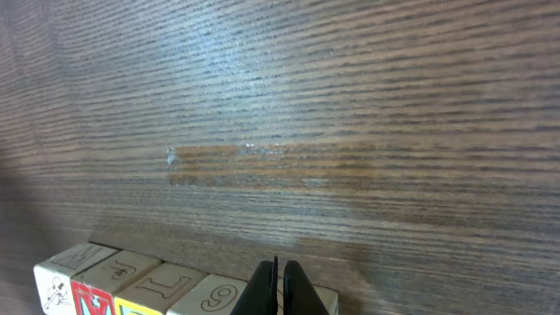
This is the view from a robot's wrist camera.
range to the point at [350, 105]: 10 centimetres
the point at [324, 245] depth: 12 centimetres
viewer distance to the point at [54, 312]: 15 centimetres
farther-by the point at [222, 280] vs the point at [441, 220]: 4 centimetres
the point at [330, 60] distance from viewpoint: 10 centimetres
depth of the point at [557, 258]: 9 centimetres
